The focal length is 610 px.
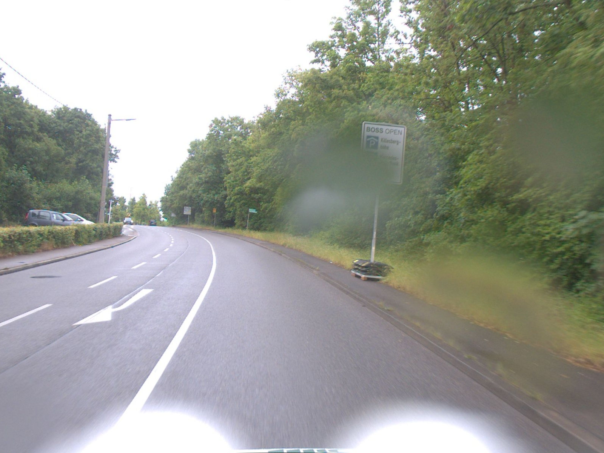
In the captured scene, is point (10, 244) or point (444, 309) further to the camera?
point (10, 244)

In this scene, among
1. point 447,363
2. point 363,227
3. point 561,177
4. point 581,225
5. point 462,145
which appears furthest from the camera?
point 363,227

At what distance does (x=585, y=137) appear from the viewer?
997 cm

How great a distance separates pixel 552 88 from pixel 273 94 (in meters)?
32.4

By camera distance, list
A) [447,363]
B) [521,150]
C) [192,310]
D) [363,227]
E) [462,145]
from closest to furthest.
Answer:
[447,363] < [192,310] < [521,150] < [462,145] < [363,227]

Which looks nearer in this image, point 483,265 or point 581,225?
point 581,225

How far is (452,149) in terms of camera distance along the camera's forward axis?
736 inches

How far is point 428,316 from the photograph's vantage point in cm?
1013

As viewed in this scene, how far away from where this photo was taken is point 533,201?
47.8 ft

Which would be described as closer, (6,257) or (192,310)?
(192,310)

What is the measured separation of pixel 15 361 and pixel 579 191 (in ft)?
30.4

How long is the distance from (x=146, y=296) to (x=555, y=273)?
8.46 meters

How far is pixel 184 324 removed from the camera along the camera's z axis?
9.28 m

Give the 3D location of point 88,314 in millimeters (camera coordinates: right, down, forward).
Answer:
(-3522, 1385, 9960)

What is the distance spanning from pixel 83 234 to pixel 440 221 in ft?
66.6

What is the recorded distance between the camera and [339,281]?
15.9 meters

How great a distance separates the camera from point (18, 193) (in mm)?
54270

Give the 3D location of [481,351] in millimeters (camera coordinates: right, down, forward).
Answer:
(2101, 1395, 7229)

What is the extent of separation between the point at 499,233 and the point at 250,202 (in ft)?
201

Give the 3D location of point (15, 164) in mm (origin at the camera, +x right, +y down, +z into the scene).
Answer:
(-30198, -6186, 63344)

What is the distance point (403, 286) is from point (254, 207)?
57129 millimetres

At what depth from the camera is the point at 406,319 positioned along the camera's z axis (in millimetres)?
9414

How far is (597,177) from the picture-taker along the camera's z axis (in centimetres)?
1103
